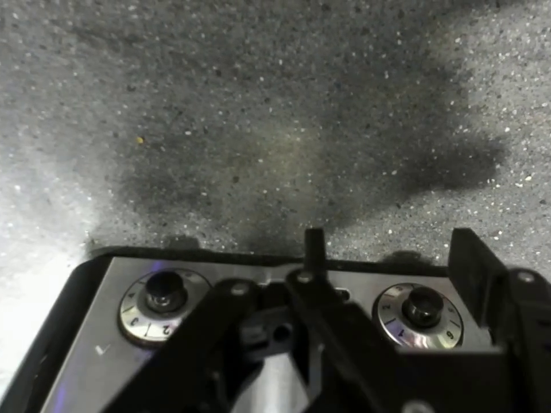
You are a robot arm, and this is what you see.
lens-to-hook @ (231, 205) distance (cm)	not in view
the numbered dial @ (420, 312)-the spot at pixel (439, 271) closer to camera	numbered dial @ (420, 312)
